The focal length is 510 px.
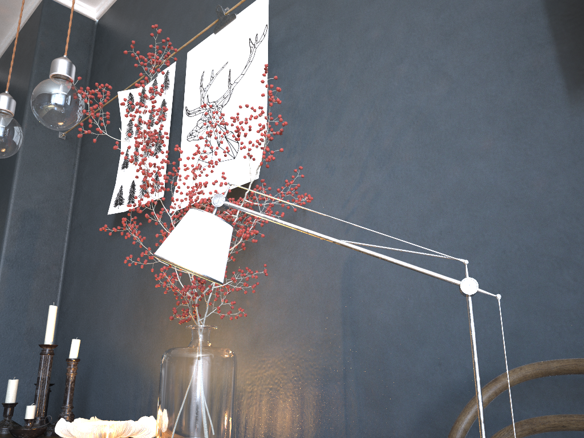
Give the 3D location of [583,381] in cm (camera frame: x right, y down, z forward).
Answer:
(49, 26, 84)

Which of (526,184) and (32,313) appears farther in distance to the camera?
(32,313)

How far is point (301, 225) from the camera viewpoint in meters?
1.41

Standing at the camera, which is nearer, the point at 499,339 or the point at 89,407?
the point at 499,339

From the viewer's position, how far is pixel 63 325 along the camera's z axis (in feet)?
8.08

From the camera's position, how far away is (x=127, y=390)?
1898 millimetres

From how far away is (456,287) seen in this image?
1040 millimetres

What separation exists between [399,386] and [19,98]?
2.64 meters

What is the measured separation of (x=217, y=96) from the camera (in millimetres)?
1686

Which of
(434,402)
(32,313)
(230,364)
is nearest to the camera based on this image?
(434,402)

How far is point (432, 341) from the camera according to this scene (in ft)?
3.46

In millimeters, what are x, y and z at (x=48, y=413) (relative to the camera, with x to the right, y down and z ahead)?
(-1144, 873, 2373)

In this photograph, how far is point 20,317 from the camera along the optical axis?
2411 millimetres

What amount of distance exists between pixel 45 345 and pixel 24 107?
5.07 ft

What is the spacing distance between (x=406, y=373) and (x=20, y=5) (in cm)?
311

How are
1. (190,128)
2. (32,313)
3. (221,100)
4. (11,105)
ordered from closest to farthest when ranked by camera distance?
(11,105) < (221,100) < (190,128) < (32,313)

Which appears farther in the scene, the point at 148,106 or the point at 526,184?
the point at 148,106

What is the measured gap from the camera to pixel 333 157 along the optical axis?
1.37m

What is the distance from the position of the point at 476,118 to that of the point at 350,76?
424 millimetres

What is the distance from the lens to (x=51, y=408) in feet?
7.74

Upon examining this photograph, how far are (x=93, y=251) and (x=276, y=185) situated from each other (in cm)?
126

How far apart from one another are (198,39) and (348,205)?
1168 mm

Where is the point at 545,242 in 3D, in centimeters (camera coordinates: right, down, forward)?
(47, 3, 93)
